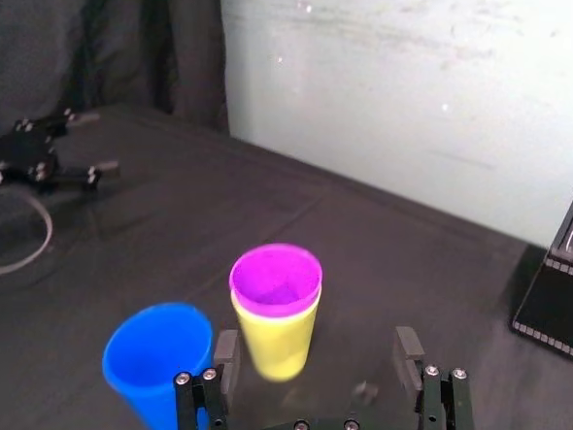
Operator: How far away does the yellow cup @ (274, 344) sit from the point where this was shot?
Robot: Approx. 262mm
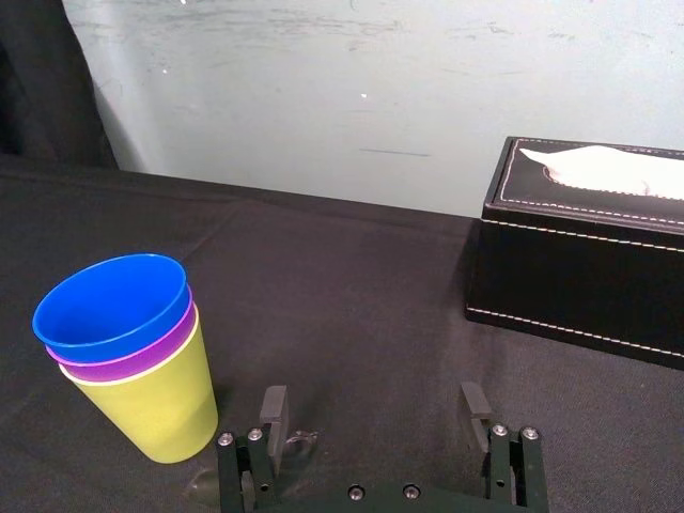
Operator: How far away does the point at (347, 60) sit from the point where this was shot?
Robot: Approx. 642mm
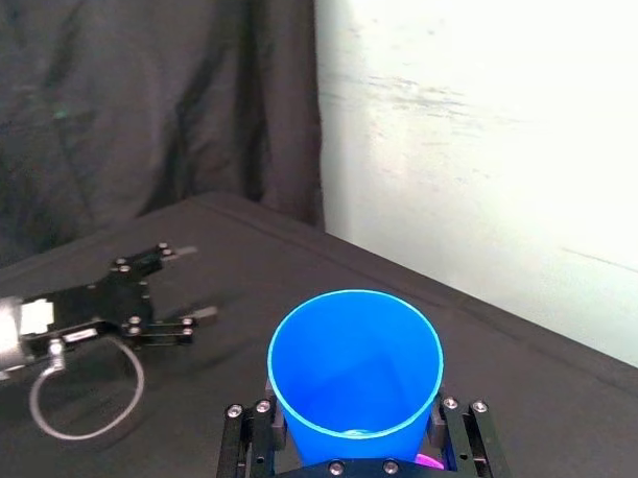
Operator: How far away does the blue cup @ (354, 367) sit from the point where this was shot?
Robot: Approx. 182mm
